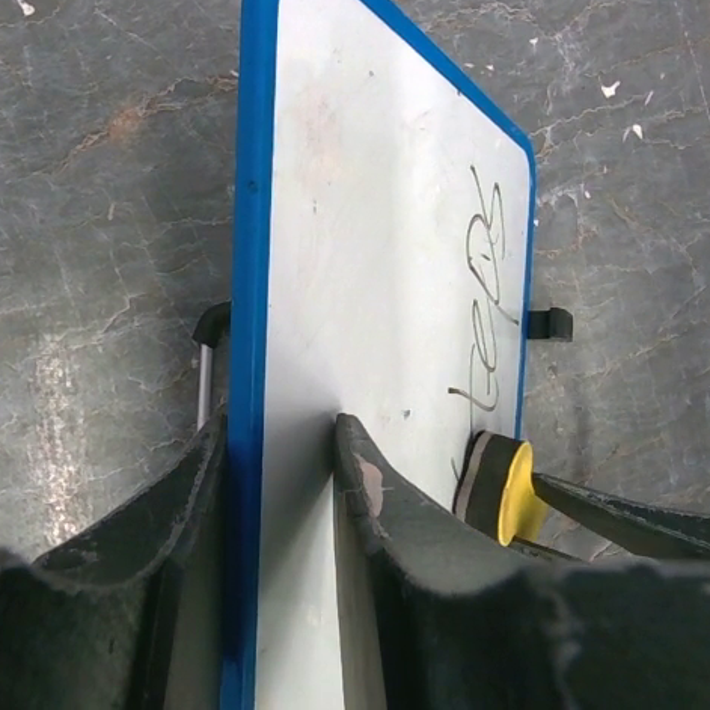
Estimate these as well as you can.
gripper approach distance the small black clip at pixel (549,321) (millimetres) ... 117
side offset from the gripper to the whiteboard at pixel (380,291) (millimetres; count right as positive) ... +25
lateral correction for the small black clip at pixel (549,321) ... right
